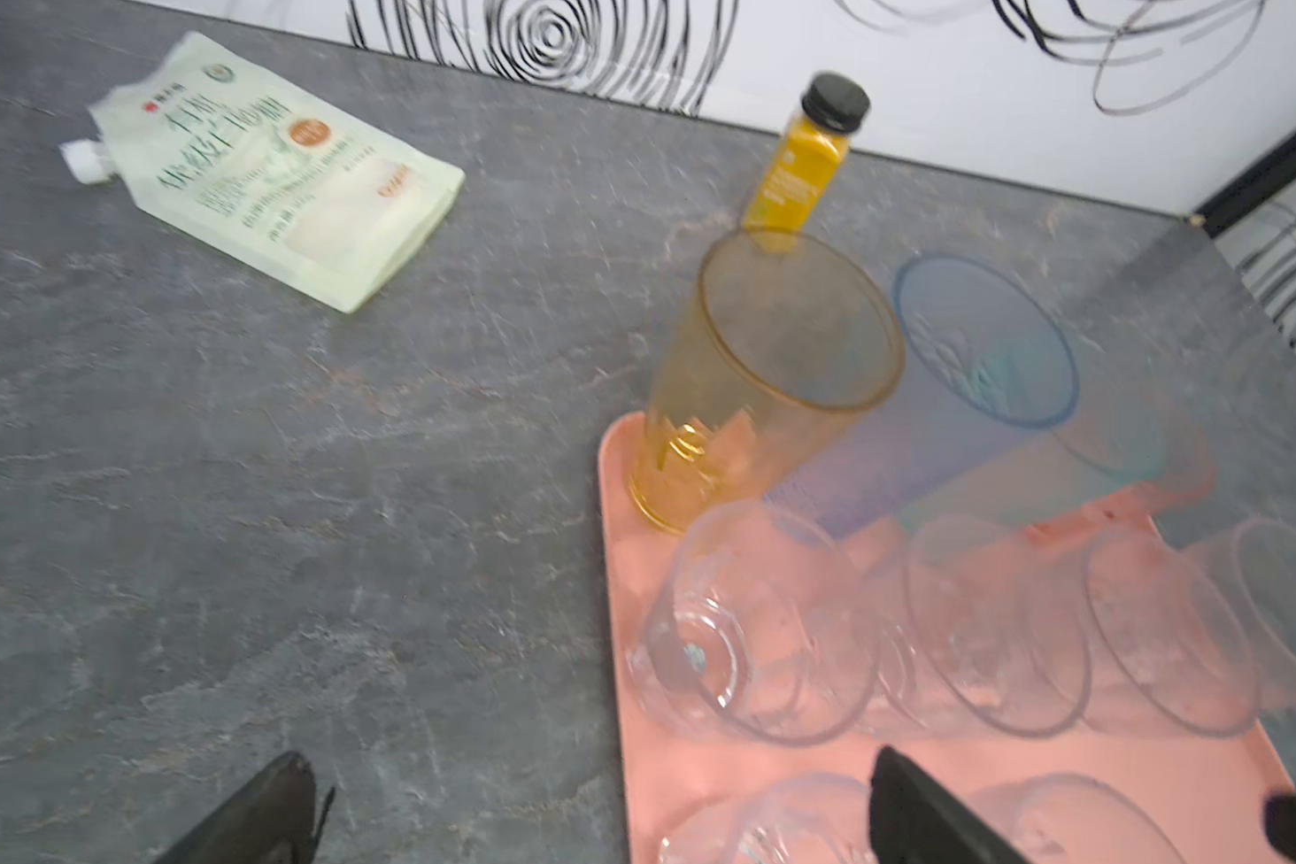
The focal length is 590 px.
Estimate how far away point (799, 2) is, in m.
0.497
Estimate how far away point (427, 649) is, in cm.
27.2
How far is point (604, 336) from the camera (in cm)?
38.4
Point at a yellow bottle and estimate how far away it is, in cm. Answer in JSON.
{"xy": [826, 119], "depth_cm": 38.0}
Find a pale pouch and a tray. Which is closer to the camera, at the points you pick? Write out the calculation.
Pale pouch: at (242, 159), depth ≈ 36.4 cm
Tray: at (1198, 783), depth ≈ 32.8 cm
Compare the depths: 32.8 < 36.4
Closer: tray
